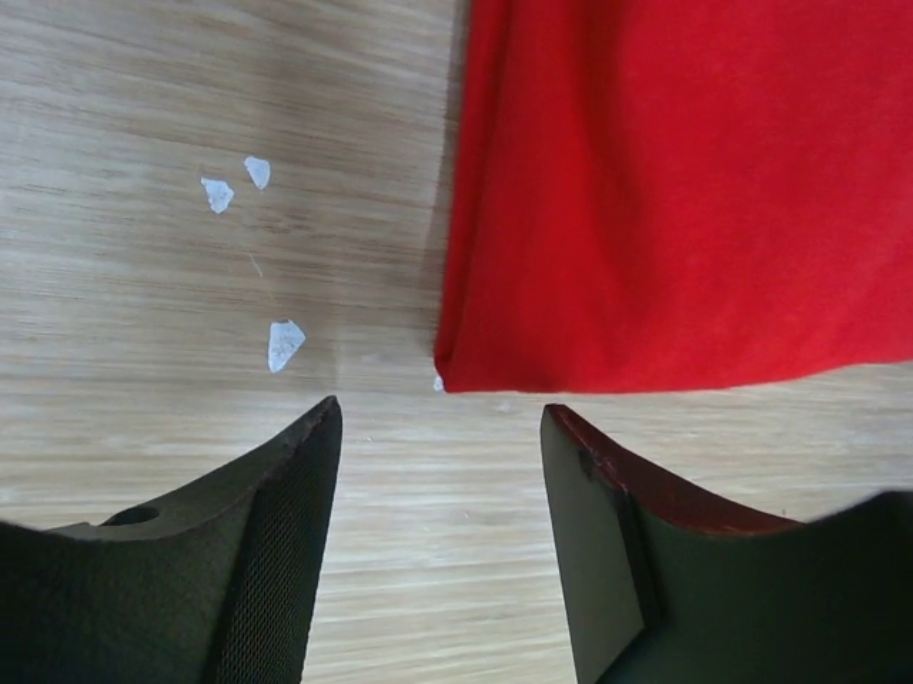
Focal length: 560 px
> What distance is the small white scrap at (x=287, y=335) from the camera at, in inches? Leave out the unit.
5.7
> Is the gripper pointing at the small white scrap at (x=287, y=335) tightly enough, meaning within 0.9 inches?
no
